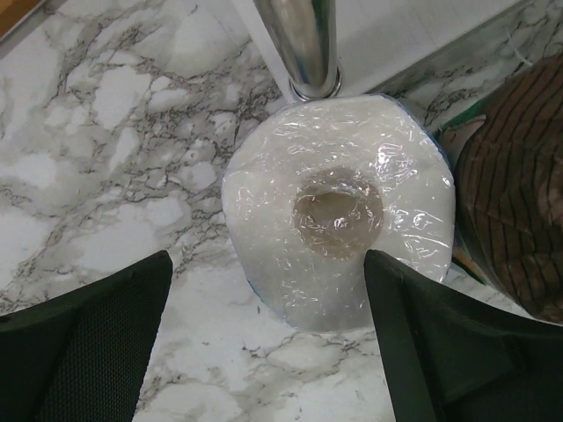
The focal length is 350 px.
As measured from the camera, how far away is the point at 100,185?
0.291 metres

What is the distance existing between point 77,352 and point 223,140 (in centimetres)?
21.2

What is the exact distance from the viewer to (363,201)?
0.149 metres

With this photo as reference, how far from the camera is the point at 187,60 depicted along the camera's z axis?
0.888 ft

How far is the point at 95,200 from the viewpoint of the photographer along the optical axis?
0.293 metres

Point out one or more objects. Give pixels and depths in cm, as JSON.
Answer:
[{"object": "dark brown roll", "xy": [519, 193], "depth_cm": 11.4}, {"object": "silver shelf leg", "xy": [303, 44], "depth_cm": 13.2}]

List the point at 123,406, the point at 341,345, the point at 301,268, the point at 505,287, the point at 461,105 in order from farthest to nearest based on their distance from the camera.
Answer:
the point at 341,345 > the point at 461,105 > the point at 301,268 > the point at 505,287 > the point at 123,406

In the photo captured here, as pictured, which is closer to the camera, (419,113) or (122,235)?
(419,113)

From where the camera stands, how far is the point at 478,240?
13.5cm

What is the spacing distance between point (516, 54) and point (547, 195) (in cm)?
18.1

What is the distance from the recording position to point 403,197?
0.479 feet

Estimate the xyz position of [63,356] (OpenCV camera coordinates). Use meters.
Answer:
(-0.049, 0.031, 0.075)

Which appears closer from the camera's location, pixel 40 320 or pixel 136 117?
pixel 40 320

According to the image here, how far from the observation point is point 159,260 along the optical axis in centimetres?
13.3

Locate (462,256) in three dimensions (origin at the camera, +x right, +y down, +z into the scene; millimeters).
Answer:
(85, 19, 164)

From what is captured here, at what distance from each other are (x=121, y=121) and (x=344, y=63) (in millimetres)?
193

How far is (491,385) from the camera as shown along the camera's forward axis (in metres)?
0.061

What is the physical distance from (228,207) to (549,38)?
0.802ft
